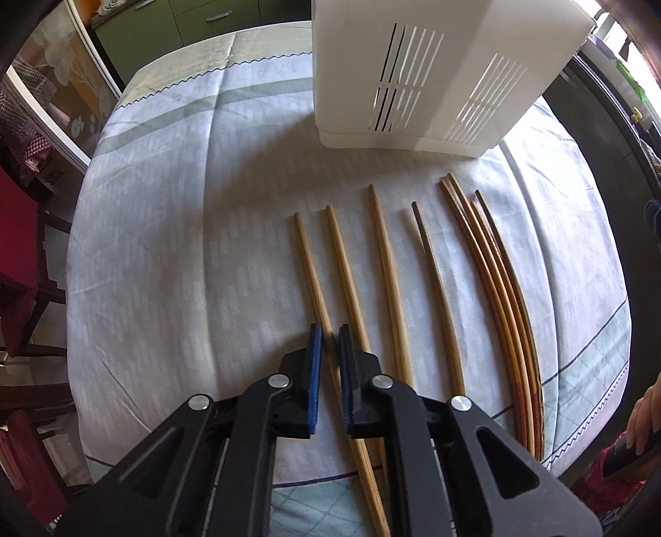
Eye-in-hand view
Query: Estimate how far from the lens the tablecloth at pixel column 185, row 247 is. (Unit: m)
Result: Approx. 0.137 m
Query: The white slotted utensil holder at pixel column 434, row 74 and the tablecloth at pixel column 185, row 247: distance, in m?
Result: Approx. 0.170 m
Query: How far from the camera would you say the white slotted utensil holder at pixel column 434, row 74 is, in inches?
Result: Approx. 3.6 in
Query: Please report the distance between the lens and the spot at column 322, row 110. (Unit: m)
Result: Approx. 0.122 m
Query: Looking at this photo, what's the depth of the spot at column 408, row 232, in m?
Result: Approx. 0.146 m
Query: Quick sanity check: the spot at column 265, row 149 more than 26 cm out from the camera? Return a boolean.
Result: False
